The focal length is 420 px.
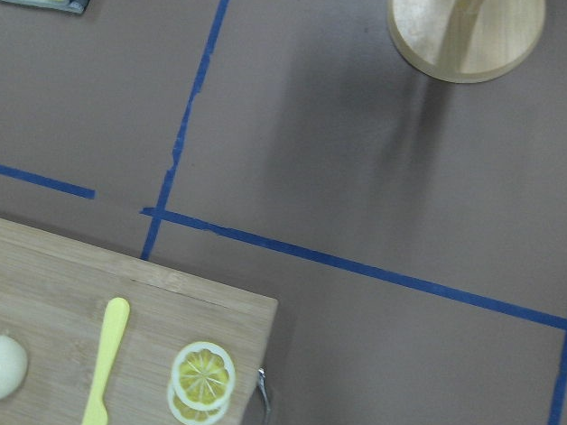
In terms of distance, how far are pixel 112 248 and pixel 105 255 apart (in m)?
0.017

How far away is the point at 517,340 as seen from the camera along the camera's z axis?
375 millimetres

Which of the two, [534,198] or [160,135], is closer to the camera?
[534,198]

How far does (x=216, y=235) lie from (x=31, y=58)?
0.290 meters

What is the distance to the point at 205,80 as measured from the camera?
0.435 metres

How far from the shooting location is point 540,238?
0.383 meters

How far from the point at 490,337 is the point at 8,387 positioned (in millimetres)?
440

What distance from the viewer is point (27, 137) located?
17.59 inches

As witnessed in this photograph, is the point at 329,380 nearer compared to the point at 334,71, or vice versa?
the point at 329,380

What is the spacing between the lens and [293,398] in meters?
0.386

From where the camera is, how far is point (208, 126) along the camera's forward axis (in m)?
0.429

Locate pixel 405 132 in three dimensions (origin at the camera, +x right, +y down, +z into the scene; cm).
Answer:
(12.0, -7.9, 40.8)

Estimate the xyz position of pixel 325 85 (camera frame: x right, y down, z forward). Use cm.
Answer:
(4.2, -12.9, 42.2)

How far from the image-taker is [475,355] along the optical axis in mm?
377

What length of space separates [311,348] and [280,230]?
0.115 m

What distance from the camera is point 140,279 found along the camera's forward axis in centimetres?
39.9

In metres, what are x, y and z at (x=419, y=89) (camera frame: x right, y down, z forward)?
(0.134, -0.121, 0.412)

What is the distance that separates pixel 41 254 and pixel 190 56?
25.2 centimetres

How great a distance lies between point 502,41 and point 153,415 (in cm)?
48.1

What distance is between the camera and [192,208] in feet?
1.375

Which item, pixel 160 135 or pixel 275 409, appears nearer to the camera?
pixel 275 409
